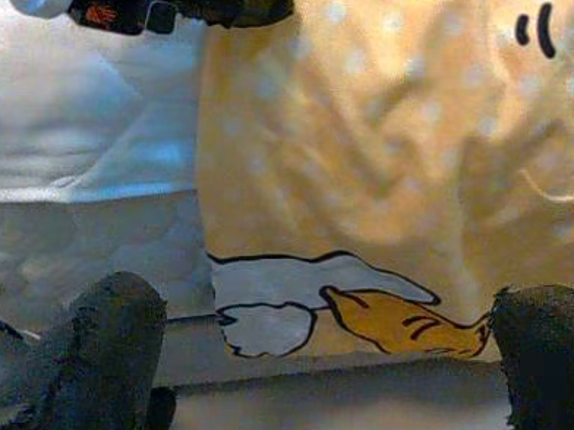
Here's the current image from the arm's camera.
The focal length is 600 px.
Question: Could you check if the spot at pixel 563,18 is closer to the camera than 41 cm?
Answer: yes

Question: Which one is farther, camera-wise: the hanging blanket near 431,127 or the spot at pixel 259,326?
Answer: the spot at pixel 259,326

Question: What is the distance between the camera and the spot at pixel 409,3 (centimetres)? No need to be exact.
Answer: 29 cm

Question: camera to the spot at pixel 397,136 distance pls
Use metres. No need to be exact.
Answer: 0.32 m

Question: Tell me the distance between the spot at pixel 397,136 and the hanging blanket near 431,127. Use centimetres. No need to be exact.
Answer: 2 cm

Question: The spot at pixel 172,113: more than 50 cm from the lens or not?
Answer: no

